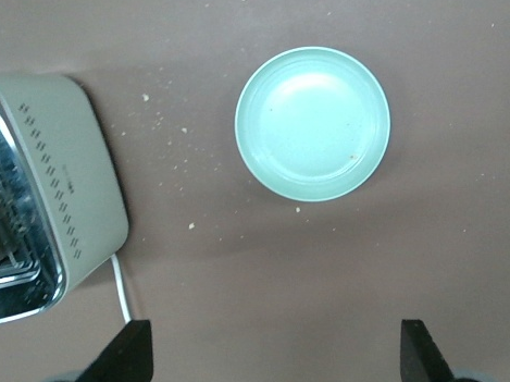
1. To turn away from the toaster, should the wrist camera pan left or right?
right
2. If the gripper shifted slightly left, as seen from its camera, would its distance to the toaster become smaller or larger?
smaller
